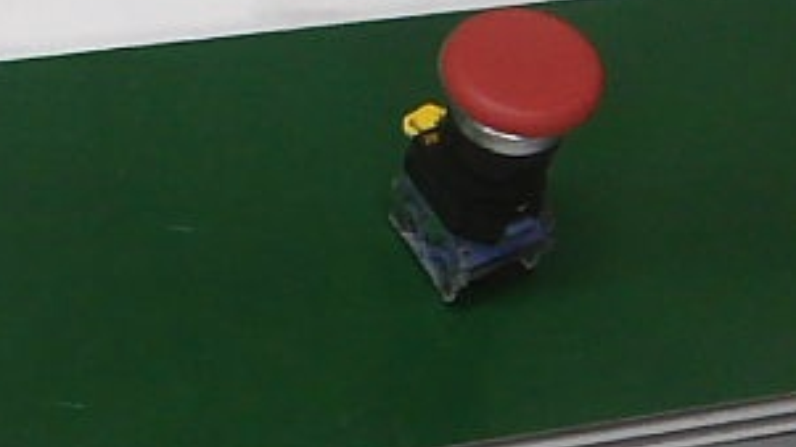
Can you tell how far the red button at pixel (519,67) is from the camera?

~0.293 m

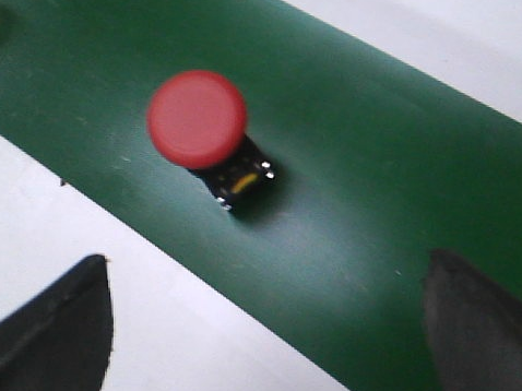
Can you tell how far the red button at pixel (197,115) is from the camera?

~0.202 m

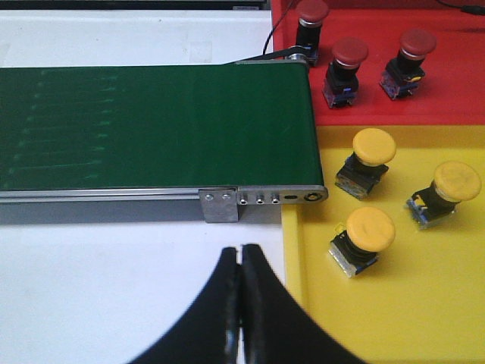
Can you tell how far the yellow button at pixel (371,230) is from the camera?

~0.296 m

